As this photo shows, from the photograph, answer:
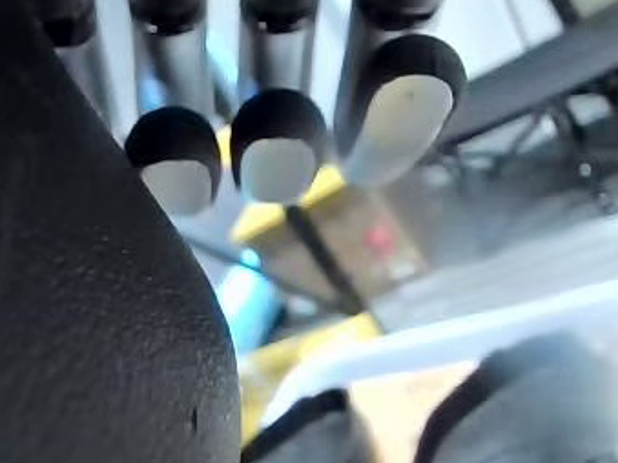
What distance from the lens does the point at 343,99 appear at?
0.114 meters

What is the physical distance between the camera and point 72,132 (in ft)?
0.220

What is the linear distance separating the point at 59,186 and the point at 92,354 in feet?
0.075

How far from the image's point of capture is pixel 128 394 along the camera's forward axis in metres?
0.078

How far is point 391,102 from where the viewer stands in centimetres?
10.7

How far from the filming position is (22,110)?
5.9 cm

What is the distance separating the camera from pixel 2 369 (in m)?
0.056

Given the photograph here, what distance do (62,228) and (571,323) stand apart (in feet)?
1.645

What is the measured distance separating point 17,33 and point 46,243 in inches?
1.01

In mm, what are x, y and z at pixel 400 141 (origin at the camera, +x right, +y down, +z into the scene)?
(18, -19, 117)

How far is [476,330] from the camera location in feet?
1.825

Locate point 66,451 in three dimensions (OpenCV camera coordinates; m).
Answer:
(-0.029, 0.027, 0.066)

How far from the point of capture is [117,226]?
0.254 ft

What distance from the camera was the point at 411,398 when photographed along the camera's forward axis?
0.483 m

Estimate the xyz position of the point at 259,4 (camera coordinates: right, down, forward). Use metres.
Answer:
(-0.009, -0.041, 0.098)
